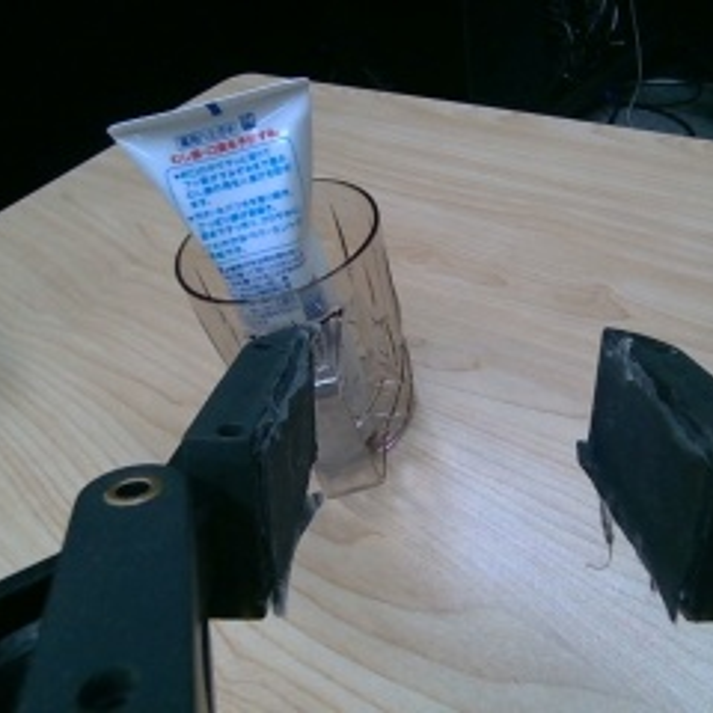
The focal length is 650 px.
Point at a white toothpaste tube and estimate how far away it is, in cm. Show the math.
Position in the image: (221, 150)
Edges: (207, 103), (255, 296)
Apparent size = sqrt((255 - 207)**2 + (296 - 103)**2) = 199 px
Physical size ~ 6.1 cm
Depth = focal length * physical size / apparent size = 650 * 6.1 / 199 = 19.9 cm
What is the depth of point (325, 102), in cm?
57.2
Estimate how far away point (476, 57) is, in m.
1.386
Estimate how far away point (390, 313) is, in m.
0.251
